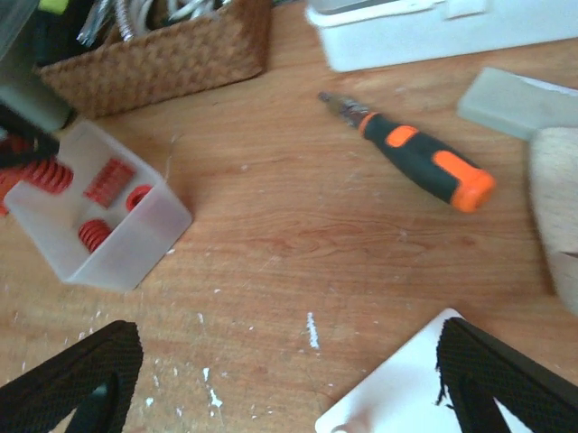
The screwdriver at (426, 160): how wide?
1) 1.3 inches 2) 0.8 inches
1
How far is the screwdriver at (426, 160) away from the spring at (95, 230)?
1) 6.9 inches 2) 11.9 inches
2
